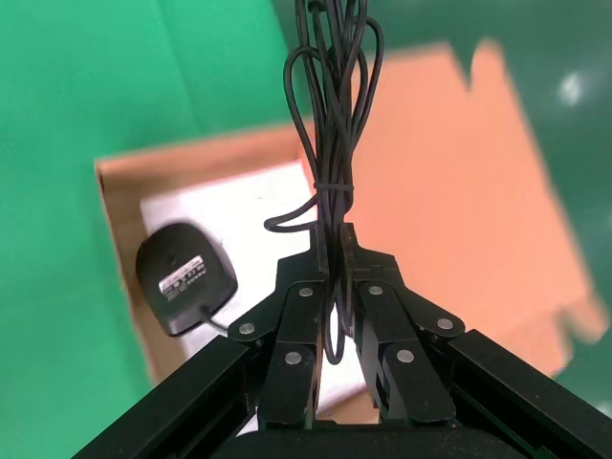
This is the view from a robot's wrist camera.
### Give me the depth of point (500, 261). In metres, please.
approximately 0.403 metres

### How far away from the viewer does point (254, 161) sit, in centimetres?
approximately 35.2 centimetres

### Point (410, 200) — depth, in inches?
approximately 14.7 inches

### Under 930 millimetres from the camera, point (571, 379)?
yes

